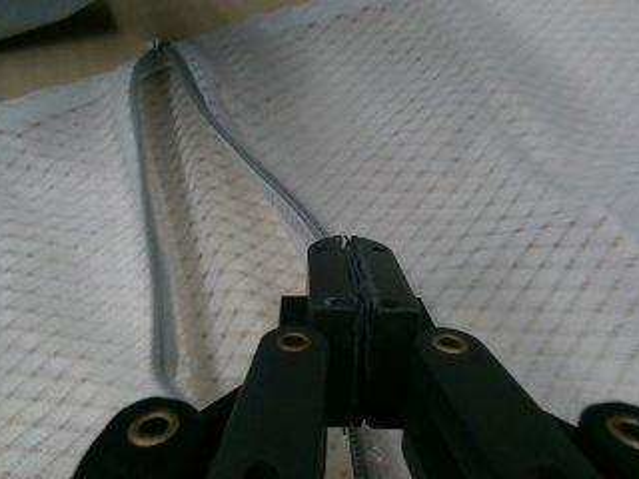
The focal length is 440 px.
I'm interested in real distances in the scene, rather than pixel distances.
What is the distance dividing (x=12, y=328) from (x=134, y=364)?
4.1 cm

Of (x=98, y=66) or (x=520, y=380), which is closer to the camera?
(x=520, y=380)

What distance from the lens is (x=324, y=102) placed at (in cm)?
16.5

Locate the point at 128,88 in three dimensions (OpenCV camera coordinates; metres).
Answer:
(-0.077, -0.061, 0.171)

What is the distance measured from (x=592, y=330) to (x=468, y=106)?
0.085 meters

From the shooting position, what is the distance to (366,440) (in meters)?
0.088

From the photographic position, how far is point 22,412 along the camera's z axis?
112mm

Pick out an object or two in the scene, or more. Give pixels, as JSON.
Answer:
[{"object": "mesh bag", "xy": [500, 140]}]

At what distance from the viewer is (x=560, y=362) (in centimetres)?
11.3

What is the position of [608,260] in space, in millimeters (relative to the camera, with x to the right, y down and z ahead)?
(81, 6, 124)

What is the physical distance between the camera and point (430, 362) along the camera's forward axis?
64mm

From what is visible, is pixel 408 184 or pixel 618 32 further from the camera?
pixel 618 32

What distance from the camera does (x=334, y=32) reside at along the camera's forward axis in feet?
0.608

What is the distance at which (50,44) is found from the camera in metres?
0.191

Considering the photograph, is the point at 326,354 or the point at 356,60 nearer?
the point at 326,354

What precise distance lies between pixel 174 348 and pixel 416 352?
0.251 feet

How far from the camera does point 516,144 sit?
0.486 ft

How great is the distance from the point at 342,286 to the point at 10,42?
0.208m
